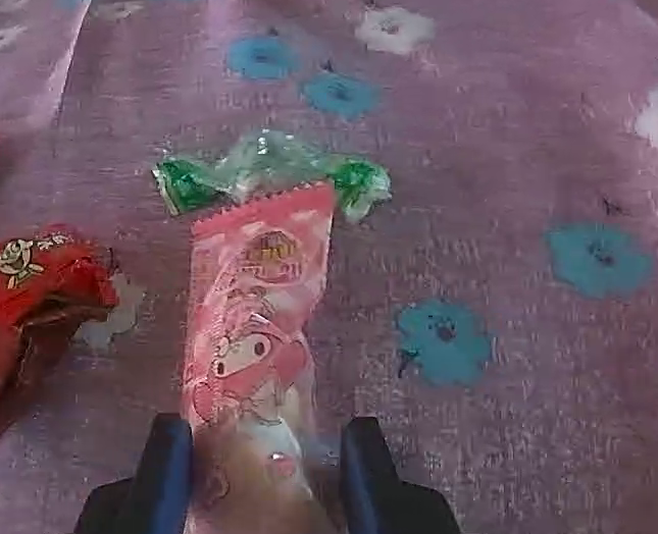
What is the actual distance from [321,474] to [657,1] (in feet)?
0.64

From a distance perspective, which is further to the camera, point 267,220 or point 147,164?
point 147,164

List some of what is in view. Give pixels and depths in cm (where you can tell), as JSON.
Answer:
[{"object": "bench", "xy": [603, 143], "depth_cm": 16.3}, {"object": "pink snack pack", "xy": [256, 316], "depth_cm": 13.4}, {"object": "crumpled red packet", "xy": [1, 326], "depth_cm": 13.8}, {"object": "green-ended clear candy", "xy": [271, 173]}]

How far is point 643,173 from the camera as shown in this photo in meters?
0.15

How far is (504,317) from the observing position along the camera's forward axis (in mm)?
142

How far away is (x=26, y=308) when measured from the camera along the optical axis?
140 mm

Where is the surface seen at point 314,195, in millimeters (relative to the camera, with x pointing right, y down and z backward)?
(-3, -17, -148)

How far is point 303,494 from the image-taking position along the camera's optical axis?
4.44 inches

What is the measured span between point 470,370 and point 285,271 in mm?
47

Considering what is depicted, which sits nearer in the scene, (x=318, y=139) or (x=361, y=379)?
(x=361, y=379)

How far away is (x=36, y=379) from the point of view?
0.14 meters

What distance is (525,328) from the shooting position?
0.14 meters

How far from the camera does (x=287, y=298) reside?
5.33 inches

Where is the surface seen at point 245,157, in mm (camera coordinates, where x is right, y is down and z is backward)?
(-23, -31, -173)

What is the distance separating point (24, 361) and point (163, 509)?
0.07 meters

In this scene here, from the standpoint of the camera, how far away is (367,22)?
0.685 feet

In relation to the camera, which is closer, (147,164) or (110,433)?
(110,433)

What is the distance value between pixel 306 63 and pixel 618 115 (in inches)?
3.91
